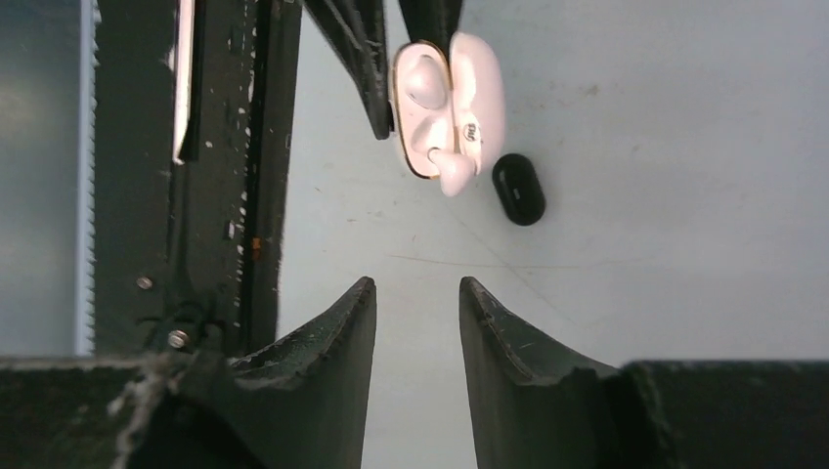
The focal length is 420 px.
Query: Provide the 3D position vector of the earbud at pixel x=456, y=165 in the camera's frame, axes x right, y down, z forward, in cm.
Result: (1.5, -2.7, 16.2)
